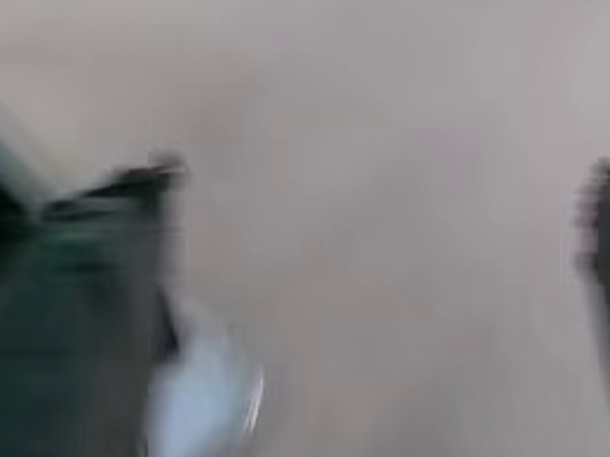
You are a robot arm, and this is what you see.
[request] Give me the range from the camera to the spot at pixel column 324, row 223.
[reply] 6.3 in.
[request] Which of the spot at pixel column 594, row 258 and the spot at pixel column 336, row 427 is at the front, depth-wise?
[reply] The spot at pixel column 594, row 258.
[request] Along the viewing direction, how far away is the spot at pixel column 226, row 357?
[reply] 5.8 in.
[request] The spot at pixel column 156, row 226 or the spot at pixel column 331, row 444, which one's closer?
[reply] The spot at pixel column 156, row 226.
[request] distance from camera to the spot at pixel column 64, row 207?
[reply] 3.5 in.
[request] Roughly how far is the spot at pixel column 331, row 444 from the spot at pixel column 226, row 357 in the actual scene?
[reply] 0.9 in.
